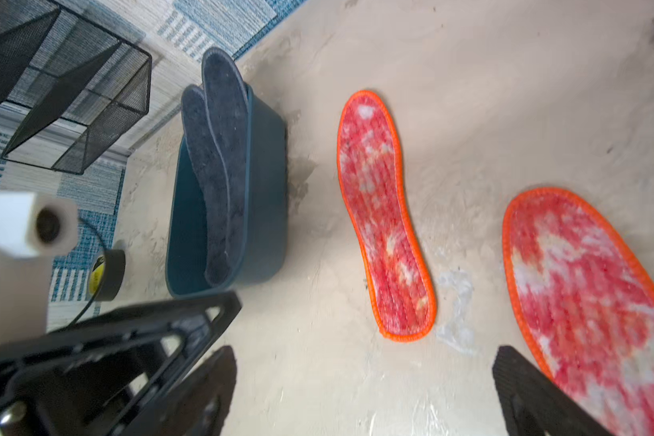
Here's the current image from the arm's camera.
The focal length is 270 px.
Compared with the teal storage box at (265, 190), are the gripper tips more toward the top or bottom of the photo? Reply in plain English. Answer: The gripper tips are nearer the bottom of the photo than the teal storage box at (265, 190).
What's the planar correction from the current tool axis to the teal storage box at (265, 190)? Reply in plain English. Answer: The sideways and vertical offset from the gripper's axis to the teal storage box at (265, 190) is 11.8 centimetres to the left and 3.0 centimetres down.
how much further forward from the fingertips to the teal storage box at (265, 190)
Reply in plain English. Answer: The approach depth from the fingertips to the teal storage box at (265, 190) is about 22.4 centimetres.
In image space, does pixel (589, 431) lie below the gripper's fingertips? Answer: Yes.
